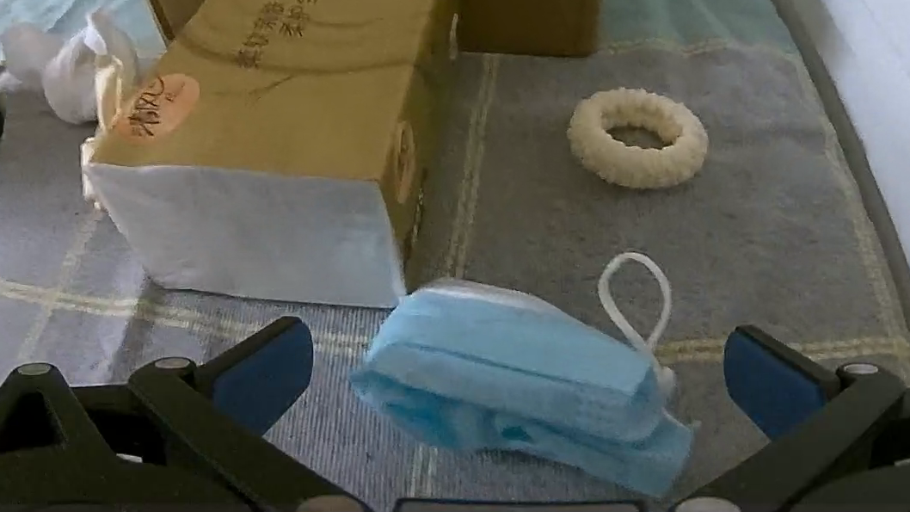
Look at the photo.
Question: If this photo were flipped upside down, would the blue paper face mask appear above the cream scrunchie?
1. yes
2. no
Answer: 1.

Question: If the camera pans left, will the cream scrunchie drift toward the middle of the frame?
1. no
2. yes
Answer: 1.

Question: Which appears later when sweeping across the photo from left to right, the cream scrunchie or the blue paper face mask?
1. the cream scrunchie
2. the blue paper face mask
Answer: 1.

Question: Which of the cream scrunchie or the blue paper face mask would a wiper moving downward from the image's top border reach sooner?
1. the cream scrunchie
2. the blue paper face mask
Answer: 1.

